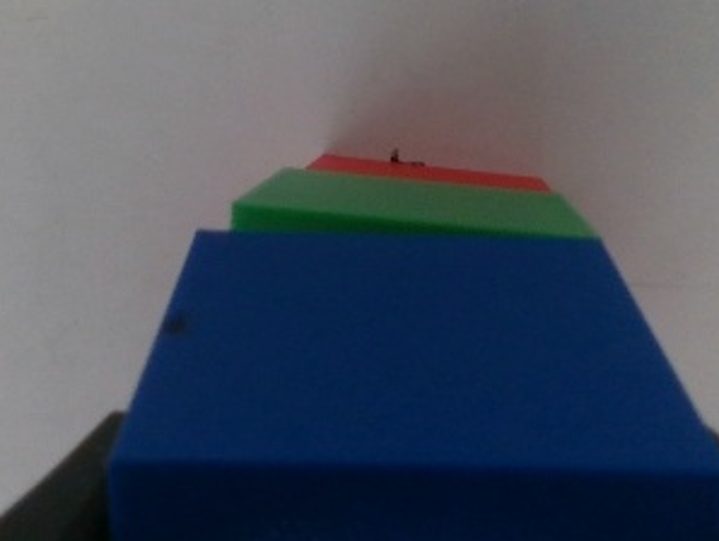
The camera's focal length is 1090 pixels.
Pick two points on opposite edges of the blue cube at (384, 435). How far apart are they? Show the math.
Real size ≈ 5.6 cm
Opposite edges: (121, 435), (708, 435)
Size in pixels = 708 - 121 = 587 px
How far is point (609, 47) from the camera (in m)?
0.239
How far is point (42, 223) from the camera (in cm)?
25.4
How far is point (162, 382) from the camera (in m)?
0.111
